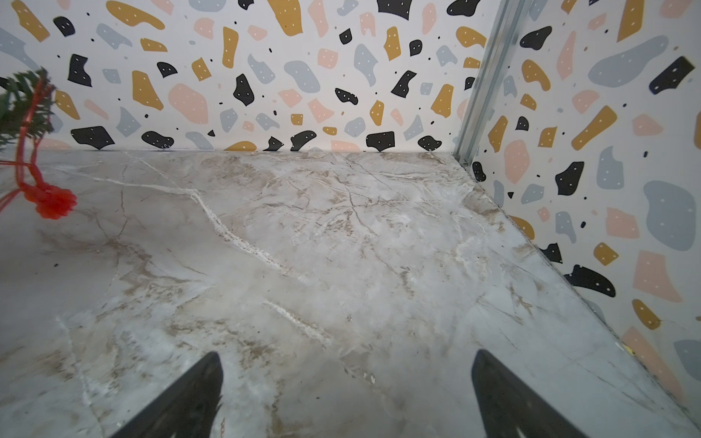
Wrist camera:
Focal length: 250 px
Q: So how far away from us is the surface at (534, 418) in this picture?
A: I'd say 6.6 centimeters.
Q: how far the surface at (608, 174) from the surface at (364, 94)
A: Estimated: 34.2 centimeters.
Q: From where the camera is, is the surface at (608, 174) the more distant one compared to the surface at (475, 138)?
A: No.
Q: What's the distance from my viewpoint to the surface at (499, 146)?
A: Roughly 44.0 centimeters.
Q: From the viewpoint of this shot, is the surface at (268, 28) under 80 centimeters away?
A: Yes.
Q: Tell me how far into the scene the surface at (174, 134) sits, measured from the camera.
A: 43.8 centimeters from the camera.
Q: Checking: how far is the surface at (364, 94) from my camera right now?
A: 44.2 centimeters.
